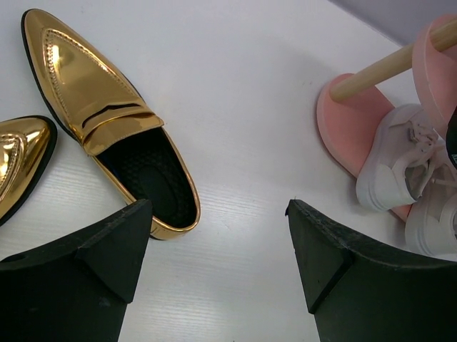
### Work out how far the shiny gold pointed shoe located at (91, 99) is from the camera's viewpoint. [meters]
0.284

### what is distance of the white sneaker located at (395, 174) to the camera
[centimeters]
42.1

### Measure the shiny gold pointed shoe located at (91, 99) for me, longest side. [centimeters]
27.3

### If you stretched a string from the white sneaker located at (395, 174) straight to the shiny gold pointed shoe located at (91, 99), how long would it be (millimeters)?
424

